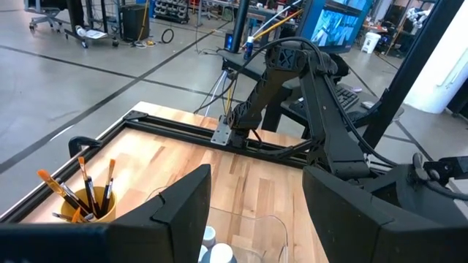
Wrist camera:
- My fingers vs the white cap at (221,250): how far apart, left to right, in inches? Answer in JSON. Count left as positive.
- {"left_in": 1.1}
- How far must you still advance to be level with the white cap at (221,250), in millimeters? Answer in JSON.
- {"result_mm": 133}
